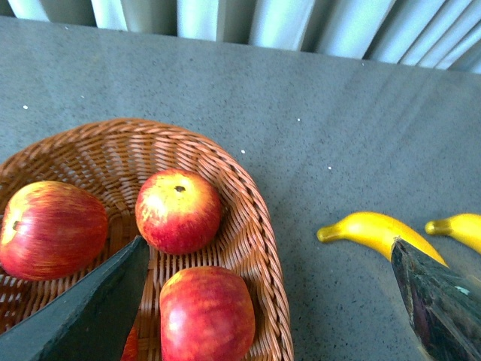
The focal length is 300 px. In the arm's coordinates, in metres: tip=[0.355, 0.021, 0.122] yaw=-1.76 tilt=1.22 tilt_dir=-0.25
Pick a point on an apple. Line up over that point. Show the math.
Apple: at (207, 319)
Spot straight below the gripper: (221, 328)
Error right in the image: about -0.009 m
Error up in the image: about 0.003 m
Image right, in the arm's axes = (cos(yaw), sin(yaw)) = (cos(-1.76), sin(-1.76)) = (-0.188, -0.982)
Image up, in the arm's axes = (-sin(yaw), cos(yaw)) = (0.982, -0.188)
Move = error right * image right + error up * image up = -0.009 * (-0.188, -0.982) + 0.003 * (0.982, -0.188) = (0.005, 0.008) m
New position = tip + move = (0.355, 0.021) + (0.005, 0.008) = (0.360, 0.029) m
Length of the move = sqrt(0.005^2 + 0.008^2) = 0.009 m
Lined up before moving (within 0.02 m)? 0.009 < 0.02, so yes
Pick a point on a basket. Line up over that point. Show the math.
Basket: at (107, 158)
Spot straight below the gripper: (221, 328)
Error right in the image: about -0.115 m
Error up in the image: about 0.158 m
Image right, in the arm's axes = (cos(yaw), sin(yaw)) = (cos(-1.76), sin(-1.76)) = (-0.188, -0.982)
Image up, in the arm's axes = (-sin(yaw), cos(yaw)) = (0.982, -0.188)
Move = error right * image right + error up * image up = -0.115 * (-0.188, -0.982) + 0.158 * (0.982, -0.188) = (0.177, 0.083) m
New position = tip + move = (0.355, 0.021) + (0.177, 0.083) = (0.532, 0.104) m
Length of the move = sqrt(0.177^2 + 0.083^2) = 0.195 m
Lined up before moving (within 0.02 m)? 0.195 >= 0.02, so no
